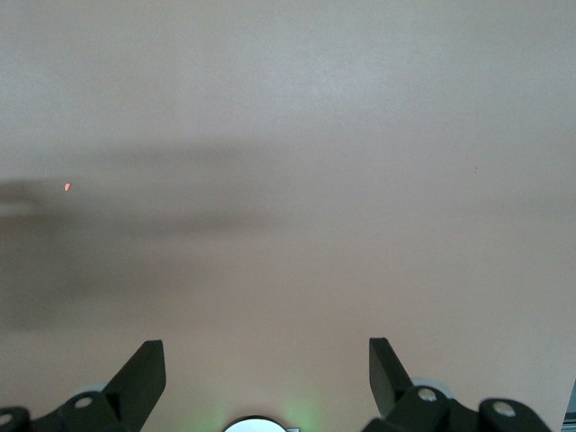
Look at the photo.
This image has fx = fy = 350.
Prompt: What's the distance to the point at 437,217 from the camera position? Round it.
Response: Roughly 60 centimetres

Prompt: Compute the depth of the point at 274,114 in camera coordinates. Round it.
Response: Roughly 53 centimetres

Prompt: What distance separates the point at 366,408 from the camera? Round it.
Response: Roughly 71 centimetres

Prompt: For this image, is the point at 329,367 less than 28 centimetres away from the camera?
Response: No

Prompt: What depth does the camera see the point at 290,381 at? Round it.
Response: Roughly 68 centimetres

